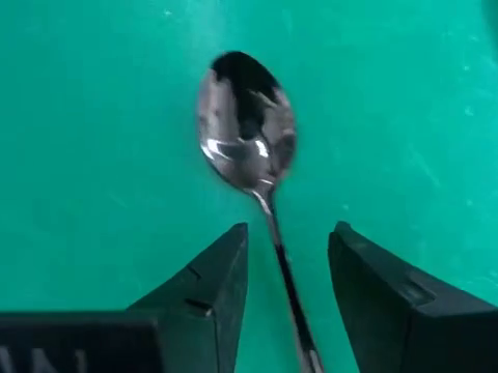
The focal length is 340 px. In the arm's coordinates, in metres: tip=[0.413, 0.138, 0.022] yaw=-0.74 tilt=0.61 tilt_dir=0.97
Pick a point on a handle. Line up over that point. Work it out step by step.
Handle: at (284, 273)
Where the gripper would land: (298, 250)
Offset right in the picture ≈ -0.006 m
Offset up in the picture ≈ -0.008 m
Picture right, in the arm's axes = (cos(yaw), sin(yaw)) = (cos(-0.74), sin(-0.74)) = (0.738, -0.674)
Picture up, in the arm's axes = (-sin(yaw), cos(yaw)) = (0.674, 0.738)
Move = offset right · picture right + offset up · picture up = -0.006 · (0.738, -0.674) + (-0.008) · (0.674, 0.738) = (-0.010, -0.002) m
New position = tip + move = (0.413, 0.138) + (-0.010, -0.002) = (0.403, 0.136) m
Length of the move = √((-0.010)² + (-0.002)²) = 0.010 m
Lined up to begin with (within 0.02 m)? 0.010 < 0.02, so yes
